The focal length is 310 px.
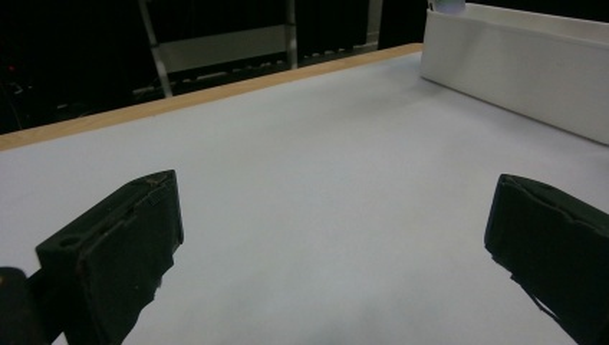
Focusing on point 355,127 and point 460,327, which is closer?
point 460,327

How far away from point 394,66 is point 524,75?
8.26 inches

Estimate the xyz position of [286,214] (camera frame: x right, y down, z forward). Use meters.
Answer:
(-0.013, 0.034, 0.249)

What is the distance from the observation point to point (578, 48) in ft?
1.003

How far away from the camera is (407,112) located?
1.272ft

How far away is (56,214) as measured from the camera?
25.1cm

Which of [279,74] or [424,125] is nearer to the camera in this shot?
[424,125]

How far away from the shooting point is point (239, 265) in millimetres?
211

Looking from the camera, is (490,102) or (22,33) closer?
(490,102)

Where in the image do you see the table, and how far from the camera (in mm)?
(309, 178), 285 mm

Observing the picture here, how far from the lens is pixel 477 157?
308 mm

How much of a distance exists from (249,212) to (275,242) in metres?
0.039

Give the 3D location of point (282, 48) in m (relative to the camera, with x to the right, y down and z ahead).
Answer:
(-0.125, -0.741, 1.851)

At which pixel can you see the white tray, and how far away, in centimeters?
[519,79], 35.9 centimeters

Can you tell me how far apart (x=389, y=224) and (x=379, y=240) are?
0.063ft

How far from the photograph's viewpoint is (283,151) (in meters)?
0.321

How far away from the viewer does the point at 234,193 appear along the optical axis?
27.1 centimetres

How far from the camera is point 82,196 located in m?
0.269

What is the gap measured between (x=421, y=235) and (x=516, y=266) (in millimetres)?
155
